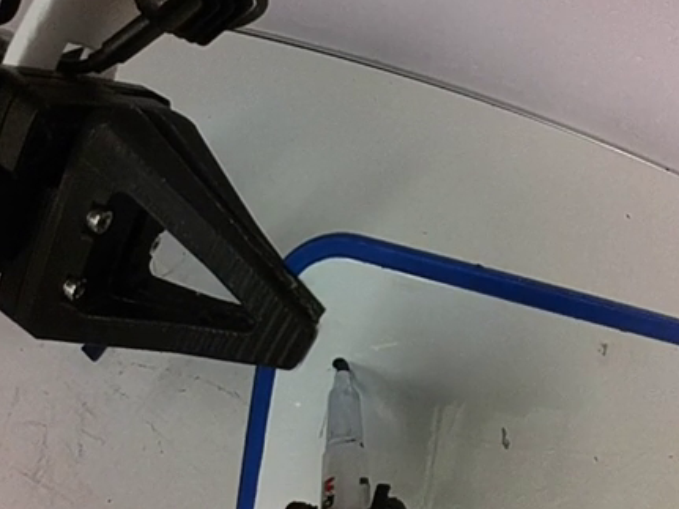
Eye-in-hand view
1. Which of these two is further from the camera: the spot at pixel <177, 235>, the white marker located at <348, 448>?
It would be the spot at pixel <177, 235>.
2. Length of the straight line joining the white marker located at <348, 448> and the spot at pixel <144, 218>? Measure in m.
roughly 0.094m
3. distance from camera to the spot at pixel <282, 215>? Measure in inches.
Approximately 16.8in.
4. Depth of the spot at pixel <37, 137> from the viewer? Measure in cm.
The spot at pixel <37, 137> sits about 10.8cm away.
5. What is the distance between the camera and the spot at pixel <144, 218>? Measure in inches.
6.2in, roughly.
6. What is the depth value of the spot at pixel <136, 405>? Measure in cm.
I'd estimate 31.1cm.
